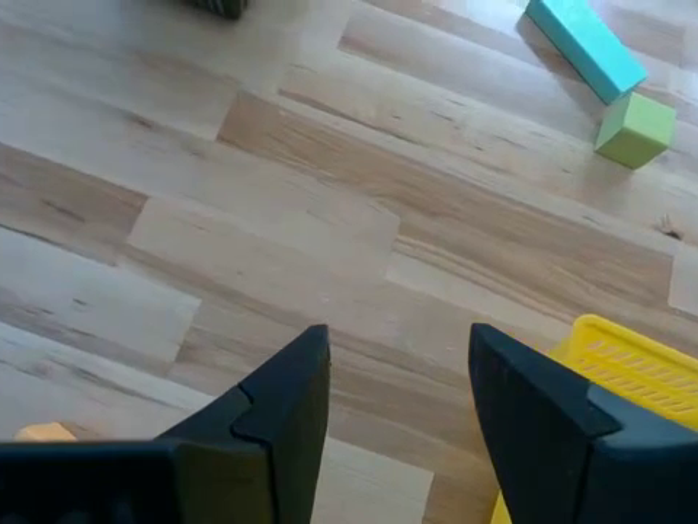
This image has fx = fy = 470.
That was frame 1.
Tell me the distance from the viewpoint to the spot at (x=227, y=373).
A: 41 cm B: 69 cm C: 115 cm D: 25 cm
D
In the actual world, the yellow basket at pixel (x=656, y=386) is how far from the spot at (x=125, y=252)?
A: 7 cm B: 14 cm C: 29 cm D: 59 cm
C
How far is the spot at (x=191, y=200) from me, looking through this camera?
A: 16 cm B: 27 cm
B
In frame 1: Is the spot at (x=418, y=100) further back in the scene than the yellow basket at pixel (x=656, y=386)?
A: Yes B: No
A
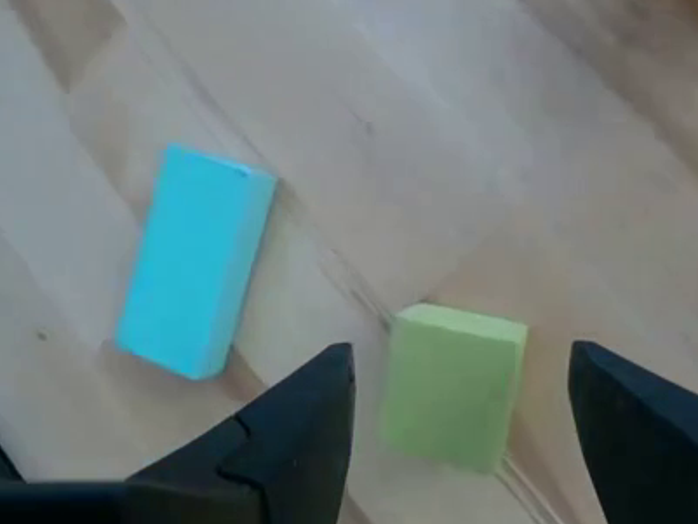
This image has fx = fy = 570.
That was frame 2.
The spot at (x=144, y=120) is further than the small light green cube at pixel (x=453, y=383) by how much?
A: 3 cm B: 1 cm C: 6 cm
C
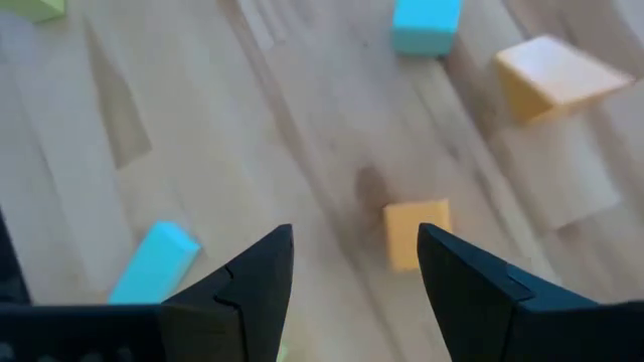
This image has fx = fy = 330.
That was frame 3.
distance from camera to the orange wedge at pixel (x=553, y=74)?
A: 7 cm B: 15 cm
B
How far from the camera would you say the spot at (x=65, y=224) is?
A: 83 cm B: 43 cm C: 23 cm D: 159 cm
C
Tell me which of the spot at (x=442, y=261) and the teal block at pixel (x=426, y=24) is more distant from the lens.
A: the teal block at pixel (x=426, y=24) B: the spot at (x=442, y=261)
A
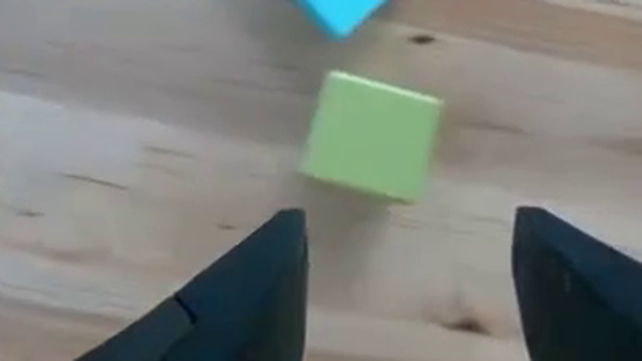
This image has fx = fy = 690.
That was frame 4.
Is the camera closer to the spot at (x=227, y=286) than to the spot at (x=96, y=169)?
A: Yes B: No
A
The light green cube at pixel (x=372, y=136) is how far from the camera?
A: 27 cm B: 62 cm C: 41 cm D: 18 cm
D
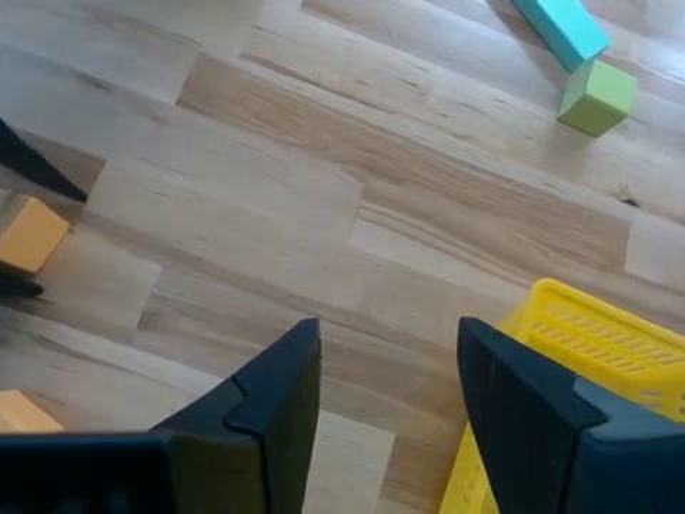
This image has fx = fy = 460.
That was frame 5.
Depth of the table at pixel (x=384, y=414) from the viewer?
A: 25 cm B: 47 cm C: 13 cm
A
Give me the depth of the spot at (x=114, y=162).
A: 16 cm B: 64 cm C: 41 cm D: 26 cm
D
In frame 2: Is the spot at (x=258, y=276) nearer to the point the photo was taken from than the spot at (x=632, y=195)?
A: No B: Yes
A
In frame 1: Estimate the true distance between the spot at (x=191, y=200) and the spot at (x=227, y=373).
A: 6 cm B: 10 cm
B
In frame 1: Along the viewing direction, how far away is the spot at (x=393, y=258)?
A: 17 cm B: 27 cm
B
